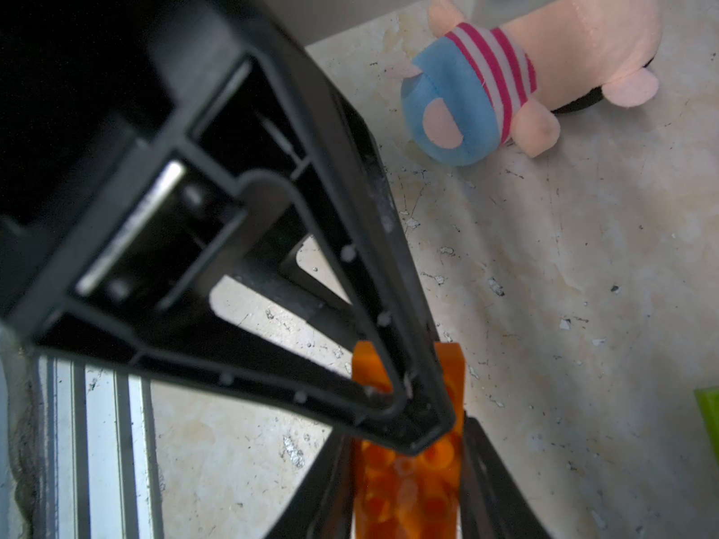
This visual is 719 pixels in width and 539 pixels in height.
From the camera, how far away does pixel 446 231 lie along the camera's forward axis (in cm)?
22.7

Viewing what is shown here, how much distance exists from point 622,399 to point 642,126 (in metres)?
0.200

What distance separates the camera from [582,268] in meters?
0.203

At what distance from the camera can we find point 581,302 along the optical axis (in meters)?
0.198

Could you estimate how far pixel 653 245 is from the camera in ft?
0.647

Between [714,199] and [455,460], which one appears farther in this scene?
[714,199]

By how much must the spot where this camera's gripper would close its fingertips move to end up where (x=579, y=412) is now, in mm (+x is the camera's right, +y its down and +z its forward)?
(132, 39, 89)

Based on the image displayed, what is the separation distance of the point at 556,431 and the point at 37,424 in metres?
0.360

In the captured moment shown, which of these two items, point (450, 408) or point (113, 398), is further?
point (113, 398)

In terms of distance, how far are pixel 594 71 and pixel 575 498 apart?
24.1 cm

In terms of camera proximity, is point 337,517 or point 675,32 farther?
point 675,32

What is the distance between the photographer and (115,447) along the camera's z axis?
0.236 metres

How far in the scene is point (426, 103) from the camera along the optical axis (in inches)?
7.56

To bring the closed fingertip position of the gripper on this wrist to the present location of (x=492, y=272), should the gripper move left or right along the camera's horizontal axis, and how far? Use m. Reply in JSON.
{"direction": "right", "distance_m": 0.087}

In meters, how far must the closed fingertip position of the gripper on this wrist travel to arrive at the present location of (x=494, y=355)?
0.134

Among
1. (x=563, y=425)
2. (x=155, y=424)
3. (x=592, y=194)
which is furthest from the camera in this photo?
(x=155, y=424)

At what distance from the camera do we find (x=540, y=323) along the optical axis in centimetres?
20.0

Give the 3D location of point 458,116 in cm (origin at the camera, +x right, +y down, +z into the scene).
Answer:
(6.3, -9.0, 18.2)

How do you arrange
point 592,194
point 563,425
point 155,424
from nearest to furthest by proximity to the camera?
point 563,425
point 592,194
point 155,424

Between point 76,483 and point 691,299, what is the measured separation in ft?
1.444

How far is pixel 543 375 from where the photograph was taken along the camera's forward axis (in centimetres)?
19.3

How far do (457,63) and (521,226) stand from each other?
0.115 meters

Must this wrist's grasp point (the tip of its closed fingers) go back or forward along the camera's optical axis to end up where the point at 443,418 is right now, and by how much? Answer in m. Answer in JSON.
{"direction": "back", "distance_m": 0.035}

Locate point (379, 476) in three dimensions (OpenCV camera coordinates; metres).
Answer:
(0.006, 0.048, 0.076)

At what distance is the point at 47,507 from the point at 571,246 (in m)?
0.399

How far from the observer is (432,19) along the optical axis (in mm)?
262

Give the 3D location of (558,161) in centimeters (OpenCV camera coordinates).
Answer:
(16.0, -8.0, 22.3)
